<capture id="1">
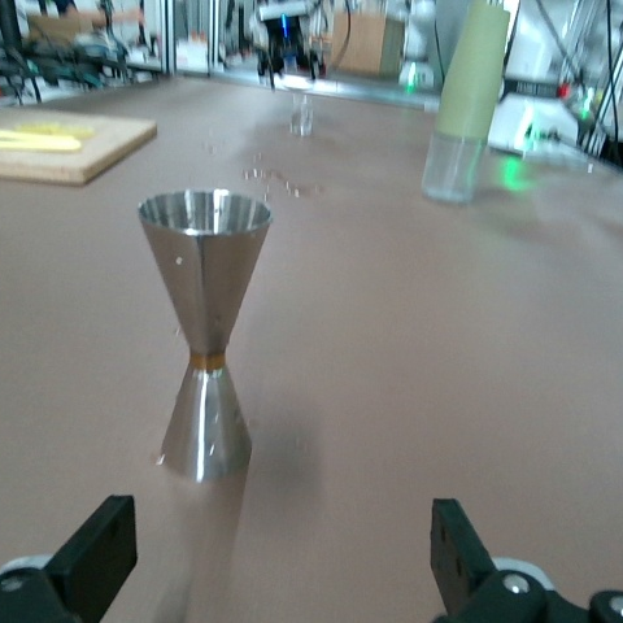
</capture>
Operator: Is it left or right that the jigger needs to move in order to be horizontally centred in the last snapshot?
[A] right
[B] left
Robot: [A]
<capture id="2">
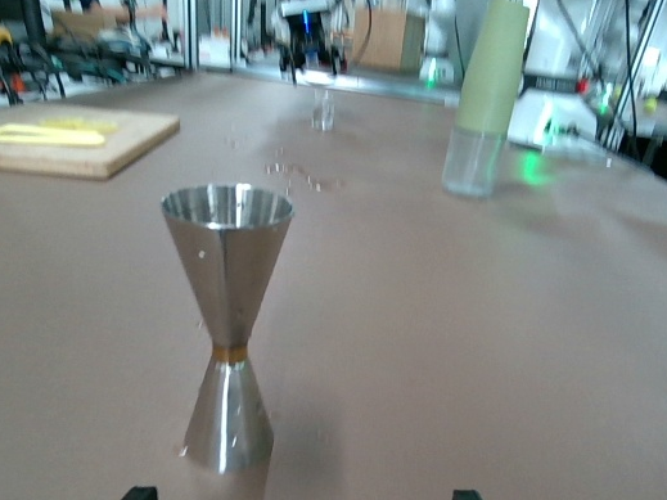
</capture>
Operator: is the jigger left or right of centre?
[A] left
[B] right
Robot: [A]
